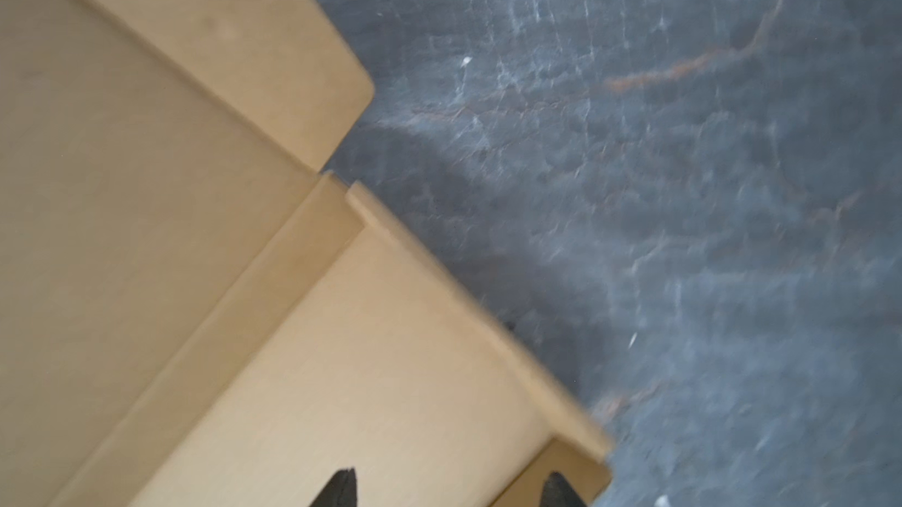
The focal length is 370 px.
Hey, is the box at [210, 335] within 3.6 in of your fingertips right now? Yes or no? no
